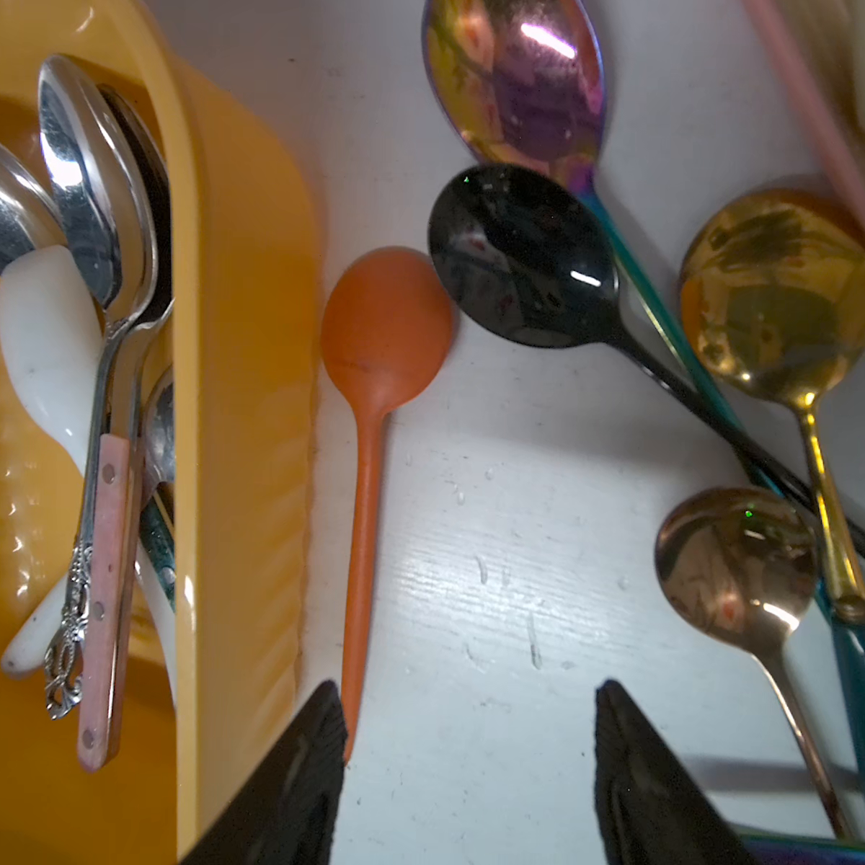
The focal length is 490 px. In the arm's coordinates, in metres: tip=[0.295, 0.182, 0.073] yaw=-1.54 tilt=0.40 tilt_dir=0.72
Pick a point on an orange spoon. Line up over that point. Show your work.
Orange spoon: at (383, 321)
Spot straight below the gripper: (512, 568)
Error right in the picture ~ -0.037 m
Error up in the picture ~ 0.071 m
Picture right, in the arm's axes = (cos(yaw), sin(yaw)) = (cos(-1.54), sin(-1.54)) = (0.031, -1.000)
Picture up, in the arm's axes = (-sin(yaw), cos(yaw)) = (1.000, 0.031)
Move = error right * picture right + error up * picture up = -0.037 * (0.031, -1.000) + 0.071 * (1.000, 0.031) = (0.070, 0.039) m
New position = tip + move = (0.295, 0.182) + (0.070, 0.039) = (0.365, 0.221) m
Length of the move = sqrt(0.070**2 + 0.039**2) = 0.080 m
Lined up to begin with (within 0.02 m)? 0.080 >= 0.02, so no
